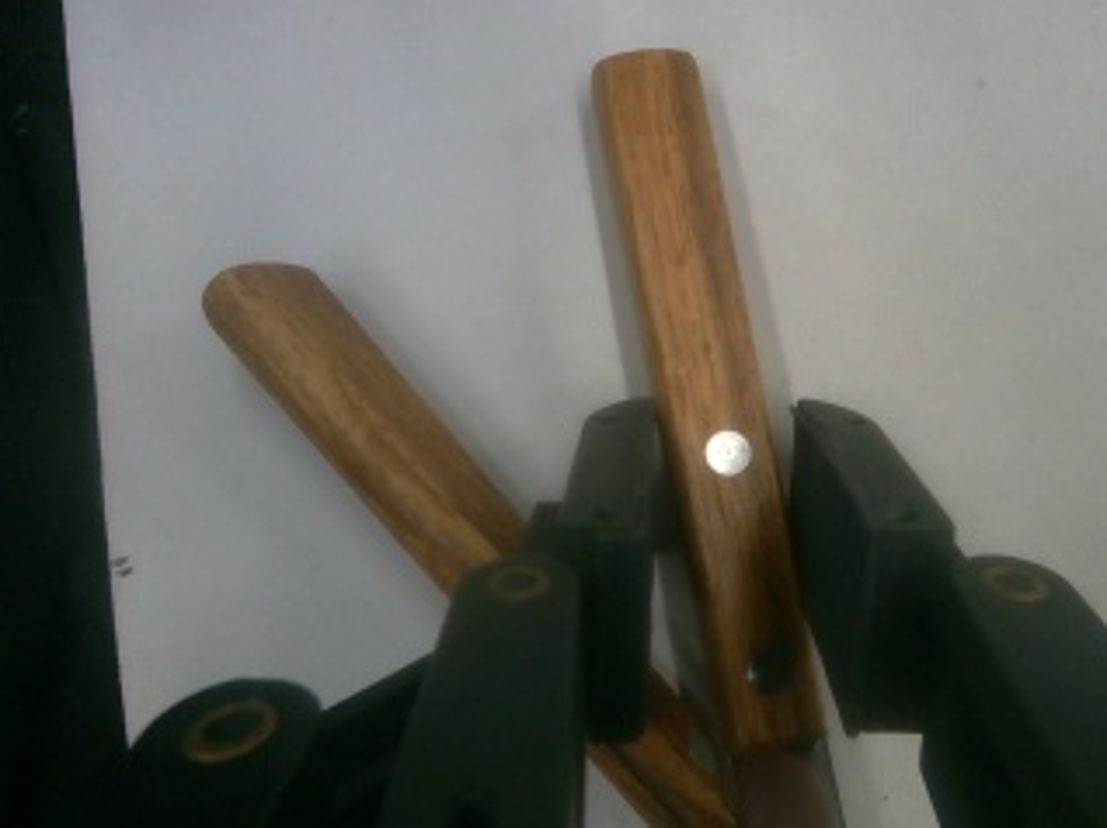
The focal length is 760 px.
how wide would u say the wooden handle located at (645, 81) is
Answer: 1.2 cm
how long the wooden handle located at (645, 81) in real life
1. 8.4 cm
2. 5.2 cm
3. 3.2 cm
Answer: 1.
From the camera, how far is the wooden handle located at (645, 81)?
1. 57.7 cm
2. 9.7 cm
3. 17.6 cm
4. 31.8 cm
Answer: 2.
